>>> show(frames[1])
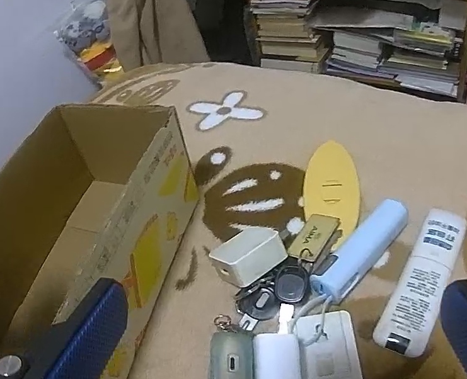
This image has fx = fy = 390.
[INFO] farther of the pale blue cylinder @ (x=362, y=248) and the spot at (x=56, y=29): The spot at (x=56, y=29)
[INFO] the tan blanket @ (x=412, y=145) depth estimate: 16.0 inches
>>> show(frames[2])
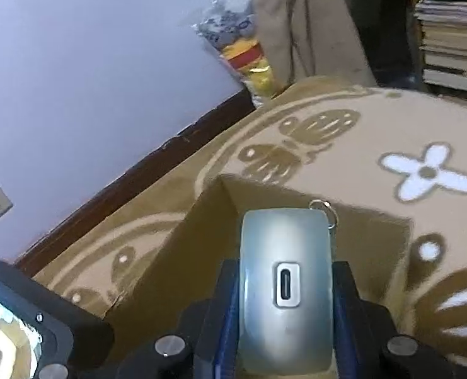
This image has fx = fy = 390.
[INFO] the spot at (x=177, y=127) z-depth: 53.5 inches
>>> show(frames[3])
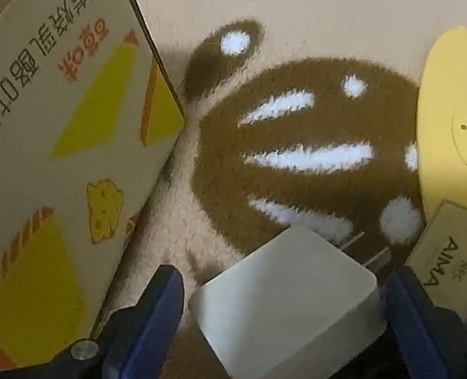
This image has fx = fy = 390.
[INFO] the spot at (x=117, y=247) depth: 6.4 inches
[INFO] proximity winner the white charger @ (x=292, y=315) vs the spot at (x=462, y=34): The white charger @ (x=292, y=315)
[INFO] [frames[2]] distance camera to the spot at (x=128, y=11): 43.1 inches
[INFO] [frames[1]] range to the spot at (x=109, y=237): 9.9 inches
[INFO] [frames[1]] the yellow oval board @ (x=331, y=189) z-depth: 14.6 inches
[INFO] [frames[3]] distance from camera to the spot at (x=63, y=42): 4.1 inches
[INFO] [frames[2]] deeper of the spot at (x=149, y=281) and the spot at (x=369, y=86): The spot at (x=369, y=86)
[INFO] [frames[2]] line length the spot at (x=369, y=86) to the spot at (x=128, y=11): 31.1 inches
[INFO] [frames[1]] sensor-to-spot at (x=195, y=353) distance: 11.4 inches
